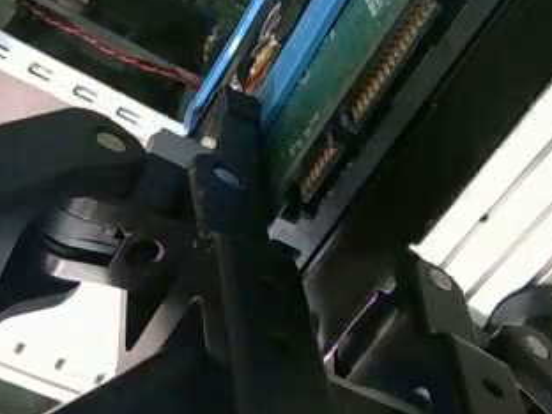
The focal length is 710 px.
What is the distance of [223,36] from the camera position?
1.534 ft

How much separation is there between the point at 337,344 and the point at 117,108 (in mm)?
229

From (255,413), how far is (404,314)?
5.2cm

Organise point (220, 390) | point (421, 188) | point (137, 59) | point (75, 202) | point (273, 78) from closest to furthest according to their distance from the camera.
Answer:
point (220, 390) < point (75, 202) < point (421, 188) < point (273, 78) < point (137, 59)

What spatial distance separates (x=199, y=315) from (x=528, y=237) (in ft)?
1.81

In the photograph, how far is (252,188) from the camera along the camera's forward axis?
0.403 ft

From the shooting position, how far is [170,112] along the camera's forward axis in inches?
13.20

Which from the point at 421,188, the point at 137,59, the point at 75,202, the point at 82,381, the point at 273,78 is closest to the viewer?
the point at 75,202

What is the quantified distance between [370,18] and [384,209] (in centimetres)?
3.6

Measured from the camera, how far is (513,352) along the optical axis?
0.388 ft

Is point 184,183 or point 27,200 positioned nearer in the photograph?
point 27,200

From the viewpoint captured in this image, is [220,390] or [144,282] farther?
[144,282]

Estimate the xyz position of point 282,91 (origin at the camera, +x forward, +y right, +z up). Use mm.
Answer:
(154, 1, 25)

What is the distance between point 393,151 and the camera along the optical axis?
126 millimetres

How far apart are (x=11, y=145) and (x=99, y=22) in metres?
0.27

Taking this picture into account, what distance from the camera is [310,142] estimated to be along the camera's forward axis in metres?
0.13

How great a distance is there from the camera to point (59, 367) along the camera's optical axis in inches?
25.92

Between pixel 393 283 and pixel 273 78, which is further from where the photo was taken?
pixel 273 78

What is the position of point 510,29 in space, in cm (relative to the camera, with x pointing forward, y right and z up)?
(11.4, 3.8, 2.9)

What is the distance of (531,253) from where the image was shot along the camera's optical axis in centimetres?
60.4

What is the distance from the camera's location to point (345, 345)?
12.5 centimetres

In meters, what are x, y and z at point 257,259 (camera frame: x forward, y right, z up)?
(0.094, -0.003, -0.007)

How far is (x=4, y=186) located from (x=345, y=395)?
5.1 cm
